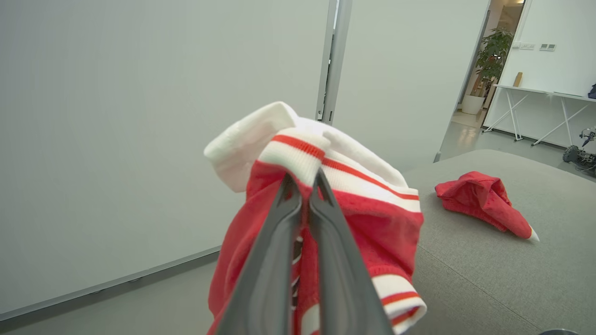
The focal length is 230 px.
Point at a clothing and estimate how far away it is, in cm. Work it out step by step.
Location: (472, 196)
Edges: (484, 220), (500, 180)
Apparent span = sqrt((500 - 484)**2 + (220 - 180)**2) = 43 px
True span ~ 9.1 cm
Distance = focal length * true span / apparent span = 230 * 9.1 / 43 = 48.7 cm
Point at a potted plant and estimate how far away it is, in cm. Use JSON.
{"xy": [491, 57], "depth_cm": 381.0}
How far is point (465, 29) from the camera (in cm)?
107.7
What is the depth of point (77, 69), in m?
0.387
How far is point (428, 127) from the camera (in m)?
1.220
